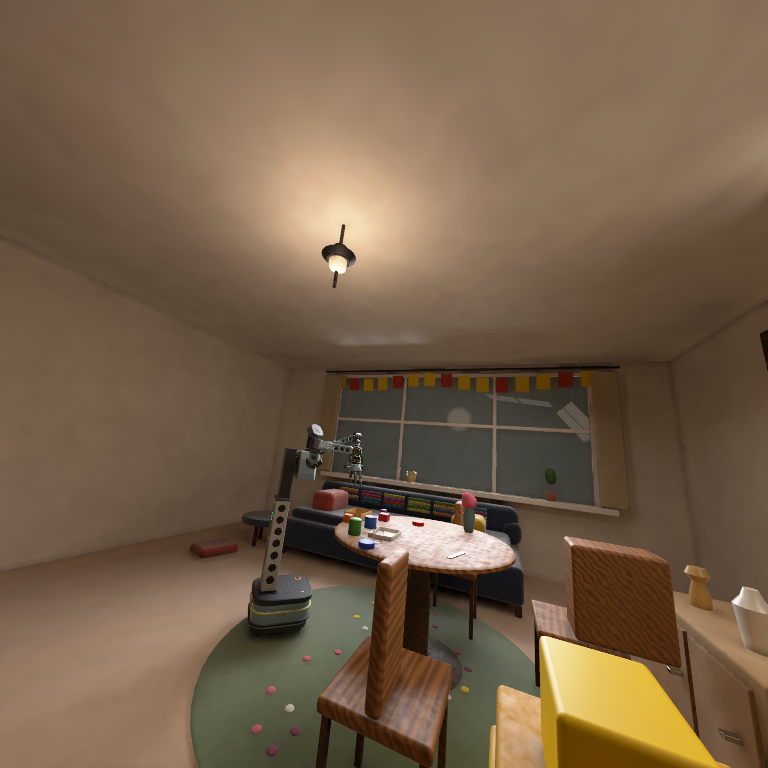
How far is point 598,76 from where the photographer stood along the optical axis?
1182mm

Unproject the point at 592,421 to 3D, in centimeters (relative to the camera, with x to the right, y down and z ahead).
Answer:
(280.5, 50.4, 393.9)

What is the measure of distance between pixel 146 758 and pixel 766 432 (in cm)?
452.2

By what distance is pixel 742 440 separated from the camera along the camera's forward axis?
8.816ft

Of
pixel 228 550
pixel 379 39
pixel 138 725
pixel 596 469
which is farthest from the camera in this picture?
pixel 596 469

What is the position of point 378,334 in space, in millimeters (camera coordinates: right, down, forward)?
(-74, -666, 3940)

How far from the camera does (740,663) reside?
1264 mm

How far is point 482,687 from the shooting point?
1.800 m

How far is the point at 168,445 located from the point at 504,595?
4.354 meters

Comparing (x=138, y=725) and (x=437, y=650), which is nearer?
(x=138, y=725)

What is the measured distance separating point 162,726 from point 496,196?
325.1cm

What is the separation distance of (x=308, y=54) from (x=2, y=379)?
3662 millimetres

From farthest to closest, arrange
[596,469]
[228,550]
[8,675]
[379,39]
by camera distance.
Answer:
[596,469] > [228,550] > [8,675] > [379,39]

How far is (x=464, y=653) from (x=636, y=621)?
118.3 cm

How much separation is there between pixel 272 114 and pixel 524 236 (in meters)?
1.661

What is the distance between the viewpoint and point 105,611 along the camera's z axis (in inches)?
86.47

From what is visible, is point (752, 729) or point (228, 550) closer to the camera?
point (752, 729)

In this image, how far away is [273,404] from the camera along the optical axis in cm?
573.6

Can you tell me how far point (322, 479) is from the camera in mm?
5237

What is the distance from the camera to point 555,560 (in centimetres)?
375.2

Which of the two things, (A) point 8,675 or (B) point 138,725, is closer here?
(B) point 138,725

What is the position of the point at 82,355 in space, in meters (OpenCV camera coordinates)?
(-3.217, -0.304, 3.124)

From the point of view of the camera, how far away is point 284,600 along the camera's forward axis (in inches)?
83.05
